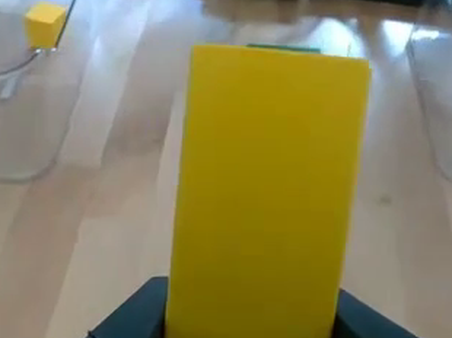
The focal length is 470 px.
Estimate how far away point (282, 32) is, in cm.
51.9
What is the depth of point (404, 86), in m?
0.480
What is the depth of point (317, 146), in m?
0.079
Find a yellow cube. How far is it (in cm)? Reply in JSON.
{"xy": [45, 15], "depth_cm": 44.6}
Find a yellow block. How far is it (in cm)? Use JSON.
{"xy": [276, 99], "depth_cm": 7.8}
